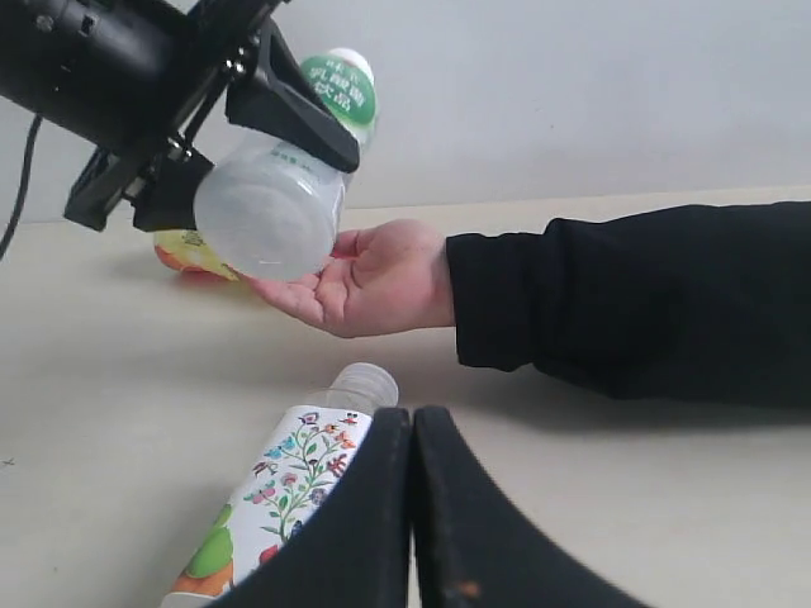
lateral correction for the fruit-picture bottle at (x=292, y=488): left
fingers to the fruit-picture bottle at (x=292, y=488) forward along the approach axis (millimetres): 130
